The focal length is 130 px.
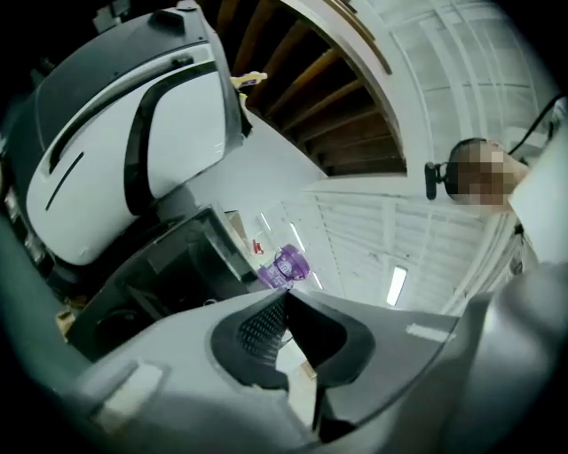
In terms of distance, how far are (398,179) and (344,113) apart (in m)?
0.846

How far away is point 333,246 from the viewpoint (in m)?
3.426

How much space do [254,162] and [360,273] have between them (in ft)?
10.865

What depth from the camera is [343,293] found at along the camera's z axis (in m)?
4.306

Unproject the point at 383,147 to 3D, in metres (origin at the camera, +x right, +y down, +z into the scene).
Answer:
(0.992, -0.771, 1.072)

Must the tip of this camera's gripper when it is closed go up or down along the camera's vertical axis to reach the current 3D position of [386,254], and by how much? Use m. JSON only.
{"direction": "down", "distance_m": 0.444}

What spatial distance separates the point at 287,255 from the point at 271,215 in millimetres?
5046

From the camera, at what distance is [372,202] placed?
1.817 m

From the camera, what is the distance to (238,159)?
1.429 m

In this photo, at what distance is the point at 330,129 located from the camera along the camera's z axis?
51.68 inches

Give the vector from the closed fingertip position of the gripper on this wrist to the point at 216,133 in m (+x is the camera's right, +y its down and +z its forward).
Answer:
(-0.222, -0.335, 0.236)

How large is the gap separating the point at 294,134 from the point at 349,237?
7.313 feet

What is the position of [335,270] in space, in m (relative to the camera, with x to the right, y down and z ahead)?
(1.547, 1.456, 3.944)

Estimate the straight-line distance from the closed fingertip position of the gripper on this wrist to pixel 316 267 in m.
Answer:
5.336

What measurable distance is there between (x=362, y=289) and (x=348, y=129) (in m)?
3.830

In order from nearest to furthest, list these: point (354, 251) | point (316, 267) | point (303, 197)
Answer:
point (354, 251) → point (303, 197) → point (316, 267)

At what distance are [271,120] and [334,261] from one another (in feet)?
12.071

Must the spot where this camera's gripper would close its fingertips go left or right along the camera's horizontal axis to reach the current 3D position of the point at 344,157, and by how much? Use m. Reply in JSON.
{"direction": "right", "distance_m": 0.749}

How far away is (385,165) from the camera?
1.288m

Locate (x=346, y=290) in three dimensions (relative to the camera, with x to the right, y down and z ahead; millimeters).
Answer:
(2107, 2316, 4137)

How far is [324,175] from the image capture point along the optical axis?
209.7 centimetres

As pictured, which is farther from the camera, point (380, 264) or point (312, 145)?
point (380, 264)

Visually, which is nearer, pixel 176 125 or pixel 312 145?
pixel 176 125

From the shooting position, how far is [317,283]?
220.41 inches

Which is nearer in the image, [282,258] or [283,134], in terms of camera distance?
[282,258]

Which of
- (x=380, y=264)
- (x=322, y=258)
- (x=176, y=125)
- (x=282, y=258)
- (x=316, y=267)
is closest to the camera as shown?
(x=176, y=125)

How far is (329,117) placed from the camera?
108.3cm
